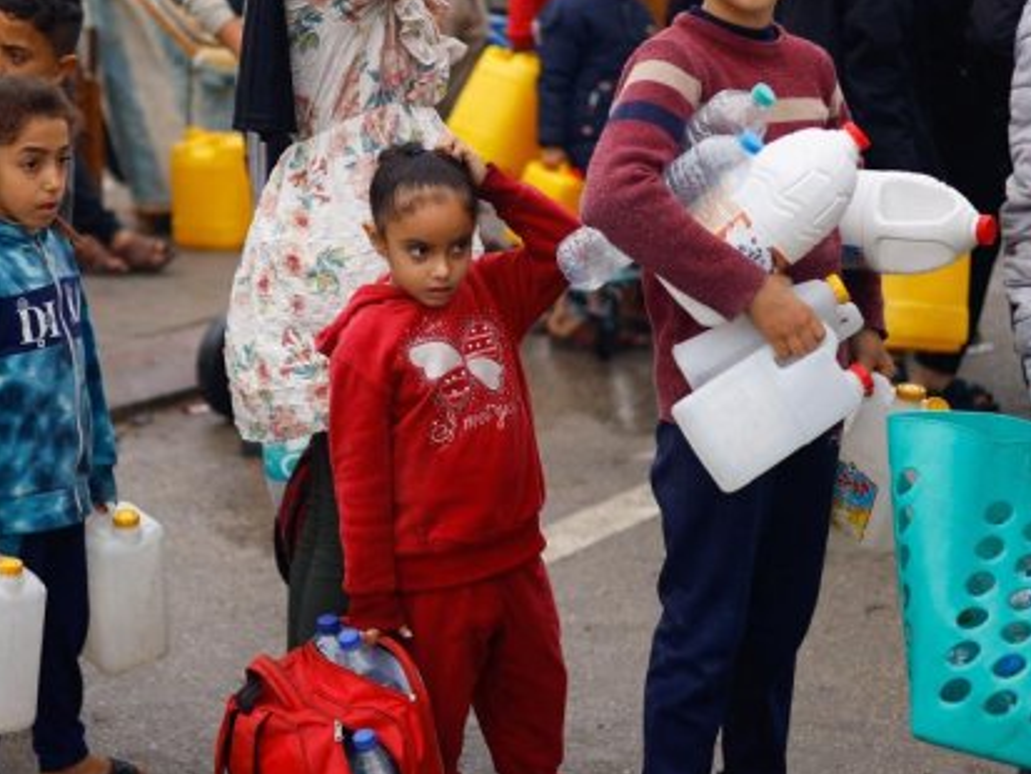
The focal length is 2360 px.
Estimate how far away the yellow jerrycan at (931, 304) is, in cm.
695.3
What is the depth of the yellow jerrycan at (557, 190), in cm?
828.9
